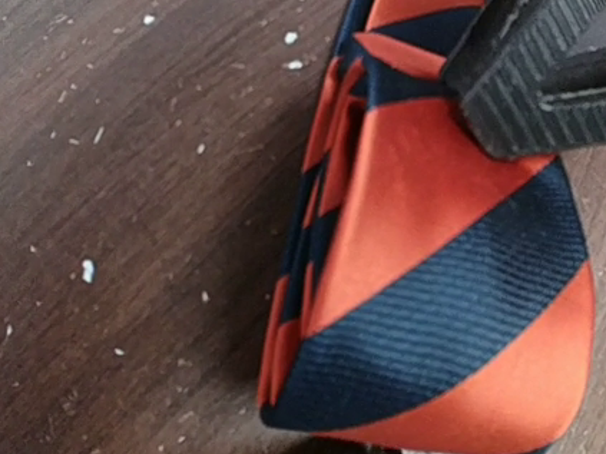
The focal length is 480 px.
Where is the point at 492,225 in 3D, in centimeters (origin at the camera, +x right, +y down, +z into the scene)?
(3.1, 0.0, 7.5)

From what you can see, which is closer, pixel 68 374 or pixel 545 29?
pixel 545 29

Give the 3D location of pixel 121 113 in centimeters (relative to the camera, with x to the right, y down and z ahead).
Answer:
(-4.7, -2.8, 11.5)

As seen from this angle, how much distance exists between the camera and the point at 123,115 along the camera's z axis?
11.5 centimetres

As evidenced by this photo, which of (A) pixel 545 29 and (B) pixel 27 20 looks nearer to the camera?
(A) pixel 545 29

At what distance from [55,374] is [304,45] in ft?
0.349

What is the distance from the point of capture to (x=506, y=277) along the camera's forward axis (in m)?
0.071

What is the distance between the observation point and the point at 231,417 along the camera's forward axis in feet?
0.320

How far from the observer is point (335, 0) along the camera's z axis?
0.138 metres

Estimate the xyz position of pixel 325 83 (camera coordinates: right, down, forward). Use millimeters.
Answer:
(6, -38, 124)

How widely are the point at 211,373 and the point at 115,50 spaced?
0.289ft

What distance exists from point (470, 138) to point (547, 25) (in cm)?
2.6

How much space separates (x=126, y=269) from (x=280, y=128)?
5.1cm

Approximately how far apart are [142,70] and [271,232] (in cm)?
5.7

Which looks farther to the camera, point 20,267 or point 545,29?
point 20,267

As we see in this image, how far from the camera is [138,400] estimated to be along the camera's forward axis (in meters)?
0.096

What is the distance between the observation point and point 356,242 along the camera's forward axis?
0.228 feet

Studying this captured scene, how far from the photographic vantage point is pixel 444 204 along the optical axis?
0.075m

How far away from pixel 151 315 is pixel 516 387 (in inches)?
2.96

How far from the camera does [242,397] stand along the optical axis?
0.099 m

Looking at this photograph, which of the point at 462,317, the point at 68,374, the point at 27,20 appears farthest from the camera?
the point at 27,20

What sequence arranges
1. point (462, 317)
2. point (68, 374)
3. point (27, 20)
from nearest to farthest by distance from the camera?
point (462, 317) < point (68, 374) < point (27, 20)

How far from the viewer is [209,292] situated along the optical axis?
10.5cm
